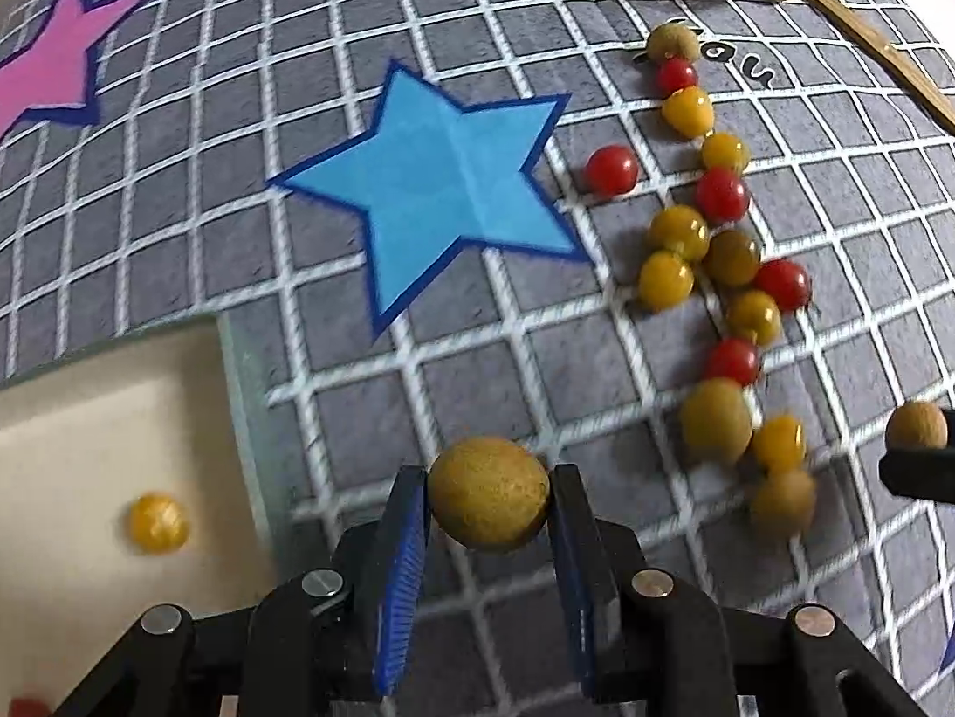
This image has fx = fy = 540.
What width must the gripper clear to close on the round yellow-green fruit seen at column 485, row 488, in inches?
About 1.0 inches across.
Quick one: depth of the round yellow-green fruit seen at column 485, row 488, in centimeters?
It's 10.5 centimeters away.
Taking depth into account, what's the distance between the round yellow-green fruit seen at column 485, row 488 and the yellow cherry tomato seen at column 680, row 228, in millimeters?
It's about 124 millimeters.
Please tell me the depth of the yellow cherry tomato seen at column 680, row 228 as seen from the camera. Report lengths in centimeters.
Close to 18.0 centimeters.
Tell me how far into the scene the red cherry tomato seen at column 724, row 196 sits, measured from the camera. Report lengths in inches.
7.4 inches, roughly.
